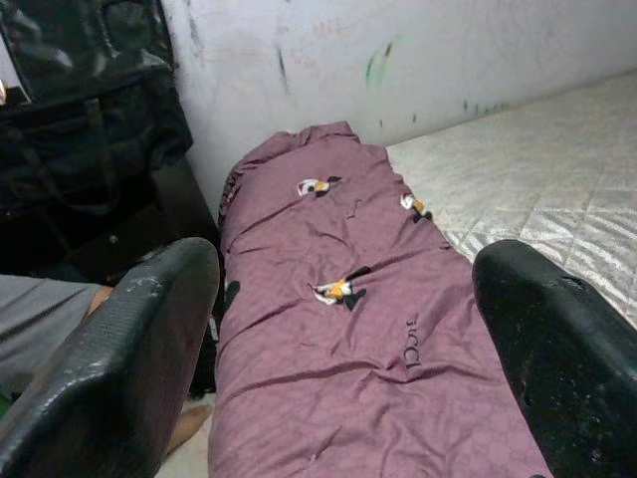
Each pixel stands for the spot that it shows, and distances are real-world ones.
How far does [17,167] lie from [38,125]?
4.28 inches

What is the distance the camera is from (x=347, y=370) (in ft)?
1.82

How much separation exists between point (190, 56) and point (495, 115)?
3.181 ft

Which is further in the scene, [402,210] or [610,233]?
[402,210]

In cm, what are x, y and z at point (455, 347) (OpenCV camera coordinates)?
(17.6, 14.5, 53.7)

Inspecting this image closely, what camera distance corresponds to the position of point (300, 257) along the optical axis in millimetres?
843

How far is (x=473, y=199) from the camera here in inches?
35.24

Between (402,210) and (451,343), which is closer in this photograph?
(451,343)

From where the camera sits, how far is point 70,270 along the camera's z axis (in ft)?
3.36

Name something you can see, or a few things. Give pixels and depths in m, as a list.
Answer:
- blanket [347,329]: 0.624 m

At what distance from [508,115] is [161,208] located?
1.08m

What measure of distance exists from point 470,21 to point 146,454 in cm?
144.5

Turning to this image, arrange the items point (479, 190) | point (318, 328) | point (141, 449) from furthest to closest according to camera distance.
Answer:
point (479, 190) > point (318, 328) > point (141, 449)

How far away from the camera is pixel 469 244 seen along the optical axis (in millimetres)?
759

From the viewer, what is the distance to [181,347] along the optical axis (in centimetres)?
7.7

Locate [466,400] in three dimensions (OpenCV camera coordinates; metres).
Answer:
(0.164, 0.186, 0.461)

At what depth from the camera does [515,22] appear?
1.25m

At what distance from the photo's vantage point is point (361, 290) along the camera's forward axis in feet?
2.27
